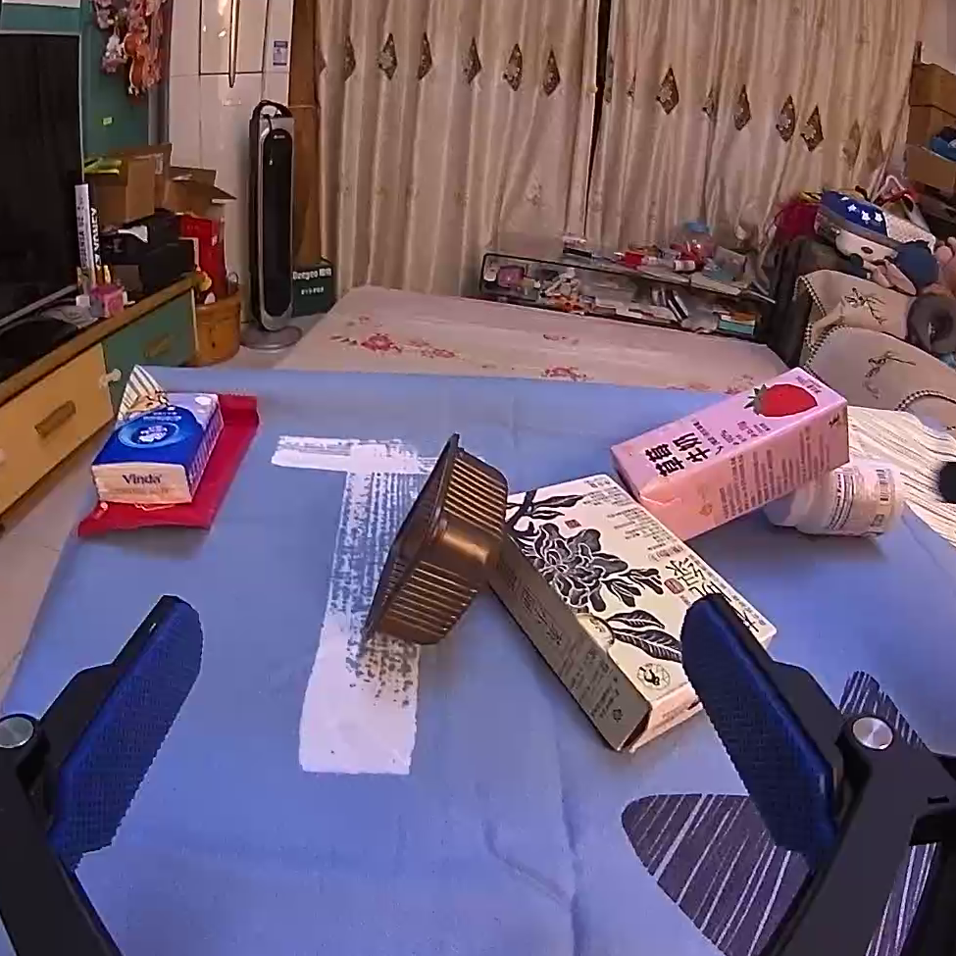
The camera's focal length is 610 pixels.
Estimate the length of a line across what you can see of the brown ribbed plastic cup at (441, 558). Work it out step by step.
Physical size ≈ 7.4 cm
Edge pixels: (408, 641), (482, 460)
Size in the image = √((482 - 408)² + (641 - 460)²) = 196 px
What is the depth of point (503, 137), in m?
2.46
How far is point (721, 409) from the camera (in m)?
0.29
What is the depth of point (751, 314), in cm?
226.5
